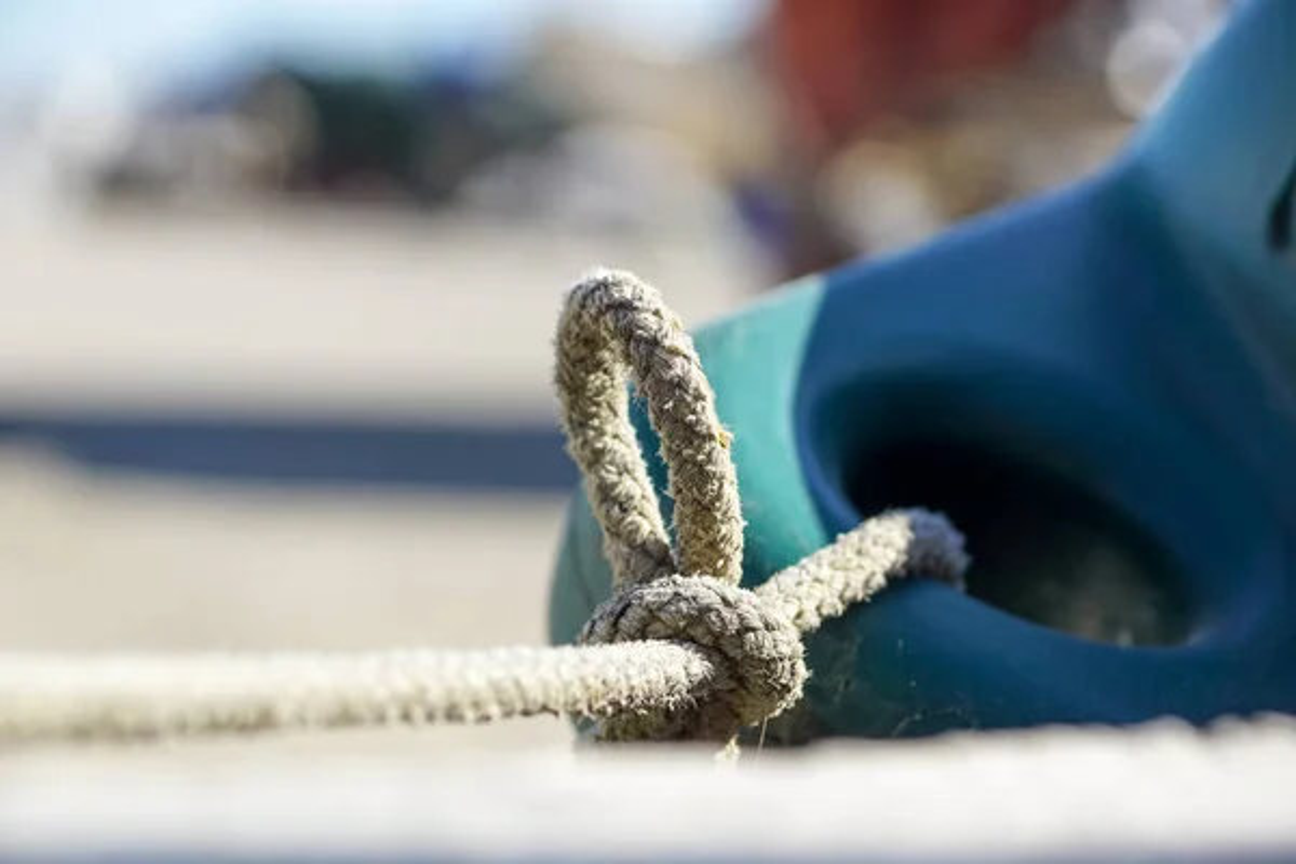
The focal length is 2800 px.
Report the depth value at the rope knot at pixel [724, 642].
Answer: Estimated at 52.5cm.
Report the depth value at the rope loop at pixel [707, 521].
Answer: Estimated at 54.6cm.
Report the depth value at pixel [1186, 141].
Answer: Estimated at 68.4cm.
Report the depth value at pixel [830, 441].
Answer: Estimated at 65.6cm.
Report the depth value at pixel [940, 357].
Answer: Estimated at 67.6cm.
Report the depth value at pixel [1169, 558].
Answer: Estimated at 65.3cm.
